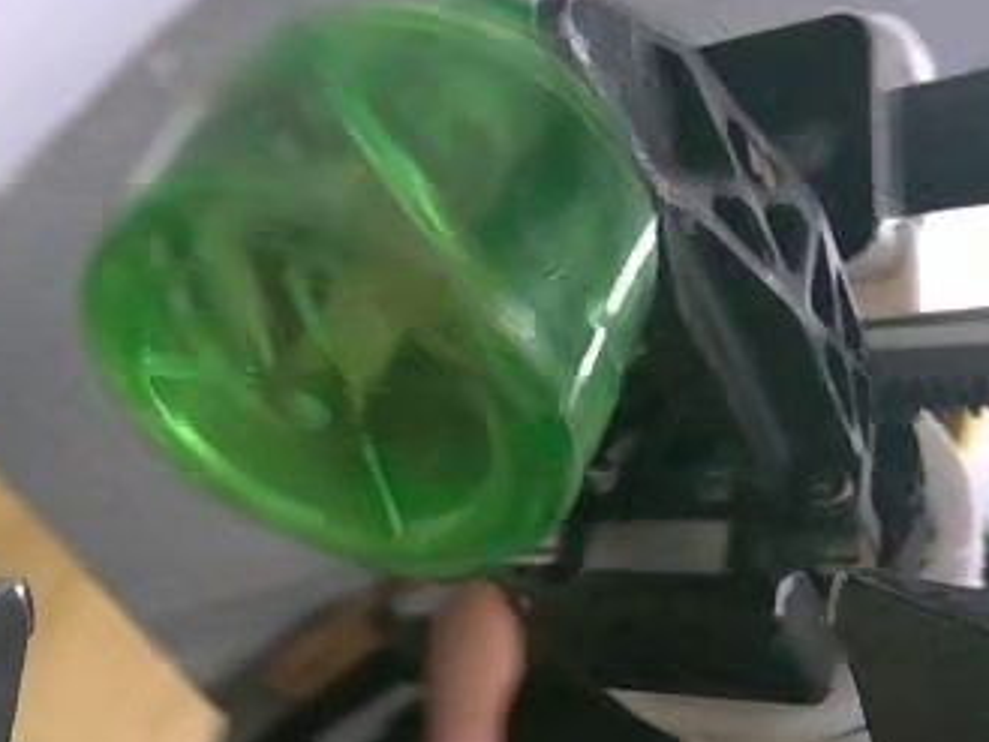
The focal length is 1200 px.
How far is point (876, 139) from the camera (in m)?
0.17
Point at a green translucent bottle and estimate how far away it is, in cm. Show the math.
Position in the image: (365, 307)
Opposite edges: (235, 500), (572, 73)
Apparent span = √((572 − 235)² + (500 − 73)²) = 544 px
Real span ≈ 4.3 cm
Distance from the camera = focal length × real span / apparent span = 1200 × 4.3 / 544 = 9.5 cm
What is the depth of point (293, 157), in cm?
8.5
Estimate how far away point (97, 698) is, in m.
0.53
